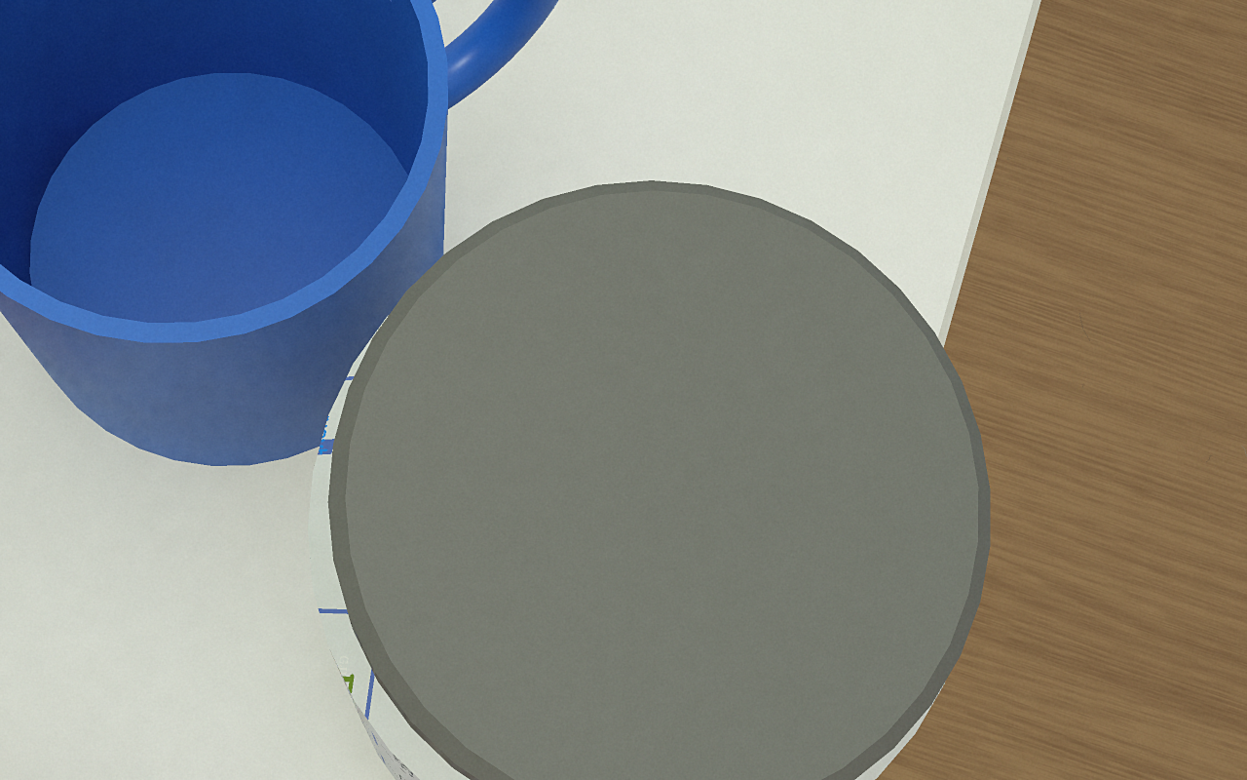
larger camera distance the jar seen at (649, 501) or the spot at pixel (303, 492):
spot at pixel (303, 492)
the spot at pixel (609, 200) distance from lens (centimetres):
22
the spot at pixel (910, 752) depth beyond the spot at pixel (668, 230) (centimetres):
87
